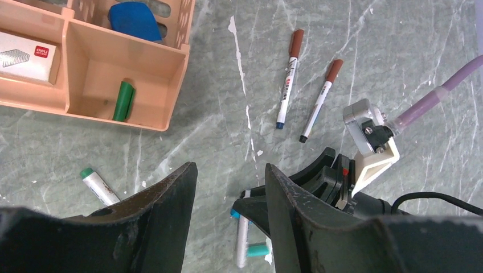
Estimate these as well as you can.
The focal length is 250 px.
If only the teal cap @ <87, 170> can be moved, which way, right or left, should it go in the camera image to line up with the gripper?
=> right
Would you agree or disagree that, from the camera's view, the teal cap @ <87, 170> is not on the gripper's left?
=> disagree
